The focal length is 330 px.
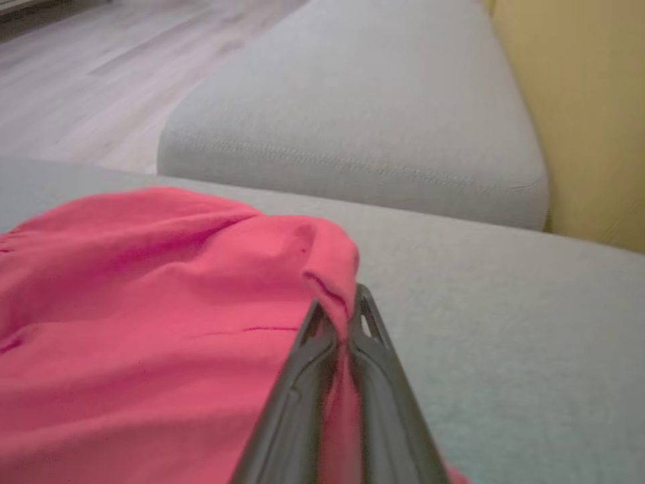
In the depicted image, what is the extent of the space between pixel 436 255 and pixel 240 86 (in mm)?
413

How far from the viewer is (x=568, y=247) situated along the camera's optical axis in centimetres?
27.5

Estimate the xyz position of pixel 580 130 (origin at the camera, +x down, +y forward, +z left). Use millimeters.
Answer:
(-162, 469, -374)

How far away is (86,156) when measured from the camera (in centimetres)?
103.6

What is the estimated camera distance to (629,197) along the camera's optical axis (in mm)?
367

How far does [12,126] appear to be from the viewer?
3.885 ft

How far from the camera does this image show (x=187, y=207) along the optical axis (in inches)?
7.34

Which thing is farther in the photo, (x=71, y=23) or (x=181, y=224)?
(x=71, y=23)

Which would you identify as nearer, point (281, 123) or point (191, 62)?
point (281, 123)

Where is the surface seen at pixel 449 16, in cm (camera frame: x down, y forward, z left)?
(-54.9, 82.5, -31.1)

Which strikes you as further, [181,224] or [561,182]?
[561,182]

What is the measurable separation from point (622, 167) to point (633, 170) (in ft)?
0.056

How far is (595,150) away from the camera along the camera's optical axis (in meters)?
0.424

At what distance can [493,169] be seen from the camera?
1.318 ft

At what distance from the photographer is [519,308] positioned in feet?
0.708

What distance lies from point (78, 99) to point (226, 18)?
118.6 centimetres

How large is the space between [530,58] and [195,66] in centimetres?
135.9

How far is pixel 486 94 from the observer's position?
517 mm

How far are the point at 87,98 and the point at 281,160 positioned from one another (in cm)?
129.8

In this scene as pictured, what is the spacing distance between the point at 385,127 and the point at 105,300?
0.375 m

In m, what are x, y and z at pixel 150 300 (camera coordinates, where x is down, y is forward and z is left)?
(0.028, 0.160, 0.082)

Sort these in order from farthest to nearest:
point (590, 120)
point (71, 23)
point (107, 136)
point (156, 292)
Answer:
point (71, 23), point (107, 136), point (590, 120), point (156, 292)

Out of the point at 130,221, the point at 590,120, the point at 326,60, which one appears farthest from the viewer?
the point at 326,60
